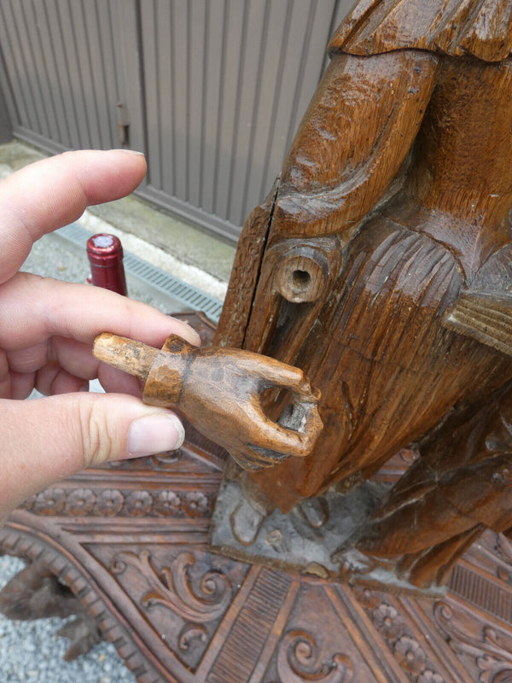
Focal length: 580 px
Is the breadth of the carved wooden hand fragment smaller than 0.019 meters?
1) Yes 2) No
2
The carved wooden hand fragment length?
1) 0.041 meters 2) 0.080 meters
2
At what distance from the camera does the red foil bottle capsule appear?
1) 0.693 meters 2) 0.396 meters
2
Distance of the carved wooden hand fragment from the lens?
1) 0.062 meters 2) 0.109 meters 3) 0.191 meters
3
